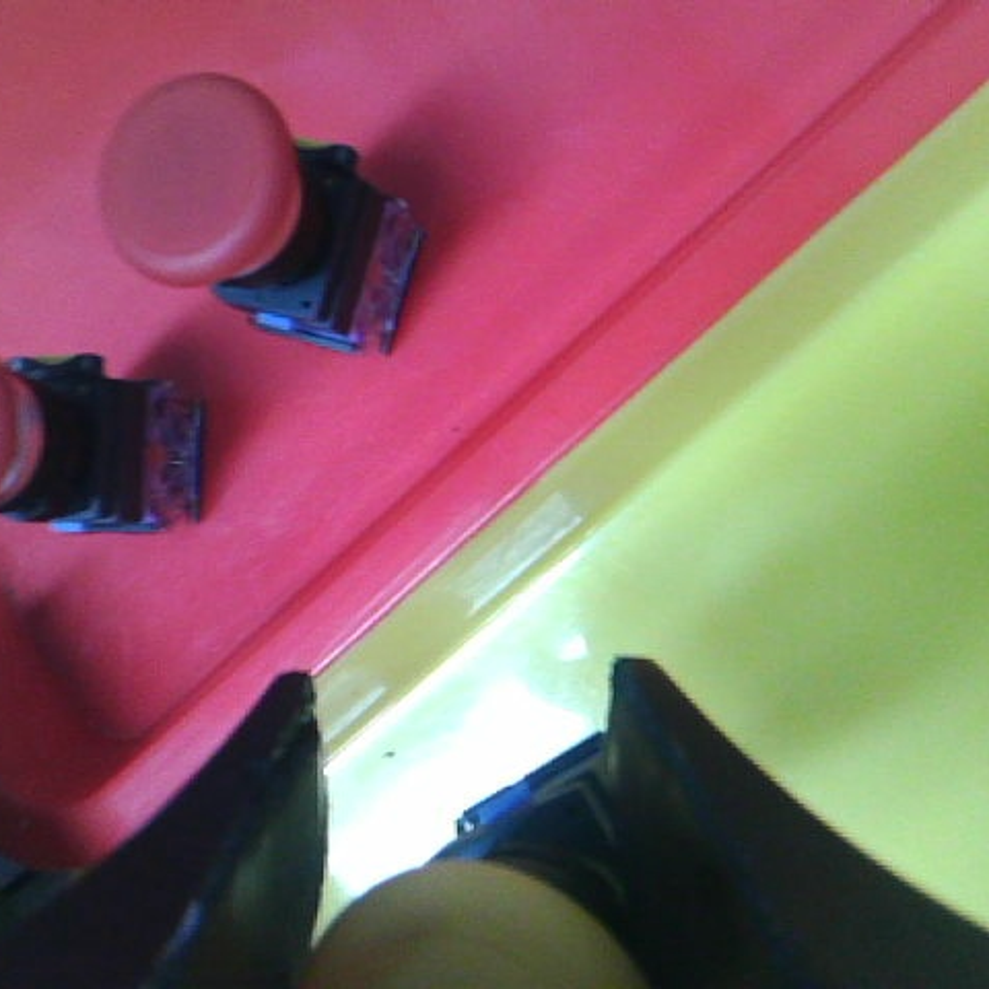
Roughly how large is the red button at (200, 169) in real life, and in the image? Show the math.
Actual span: about 3.7 cm
Endpoints: (200, 75), (200, 283)
Span in the image = 283 - 75 = 208 px
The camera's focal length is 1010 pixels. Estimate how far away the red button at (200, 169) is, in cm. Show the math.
Distance = focal length * actual span / span in the image = 1010 * 3.7 / 208 = 18.0 cm
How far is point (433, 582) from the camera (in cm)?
21.4
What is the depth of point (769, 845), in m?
0.078
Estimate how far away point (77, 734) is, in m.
0.257
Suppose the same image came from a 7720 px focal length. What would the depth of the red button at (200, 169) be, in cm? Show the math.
Distance = focal length * actual span / span in the image = 7720 * 3.7 / 208 = 137.3 cm
